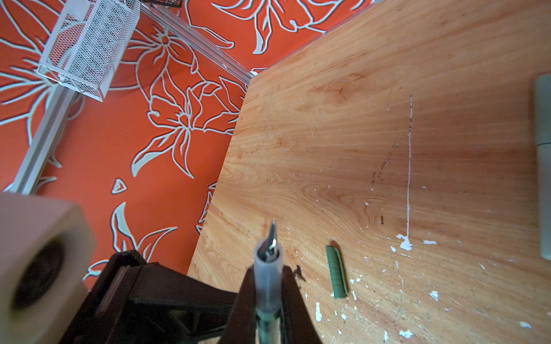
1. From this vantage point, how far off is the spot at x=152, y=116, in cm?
Approximately 58.7cm.
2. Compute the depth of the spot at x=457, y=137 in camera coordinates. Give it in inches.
The spot at x=457, y=137 sits about 7.9in away.
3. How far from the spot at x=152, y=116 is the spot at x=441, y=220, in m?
~0.685m
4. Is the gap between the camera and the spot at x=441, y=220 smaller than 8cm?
no
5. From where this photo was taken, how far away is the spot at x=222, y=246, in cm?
The spot at x=222, y=246 sits about 50.2cm away.
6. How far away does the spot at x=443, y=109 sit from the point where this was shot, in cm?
Roughly 21.6cm from the viewpoint.
